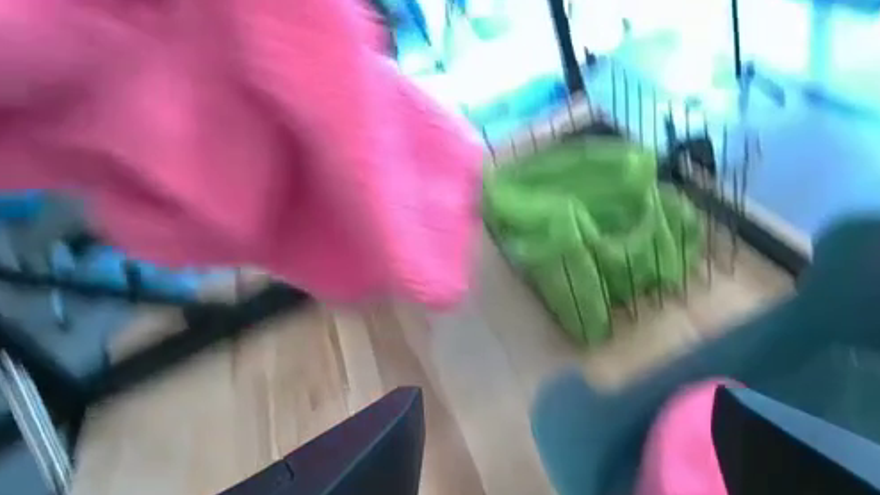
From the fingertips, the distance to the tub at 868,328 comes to 38.7 centimeters.
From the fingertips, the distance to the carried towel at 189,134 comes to 11.6 centimeters.
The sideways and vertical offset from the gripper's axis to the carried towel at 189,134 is 9.3 centimeters left and 4.6 centimeters up.
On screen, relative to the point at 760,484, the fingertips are higher.
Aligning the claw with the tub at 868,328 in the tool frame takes 23.7 centimeters right and 10.3 centimeters down.
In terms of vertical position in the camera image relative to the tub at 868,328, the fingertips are further down.
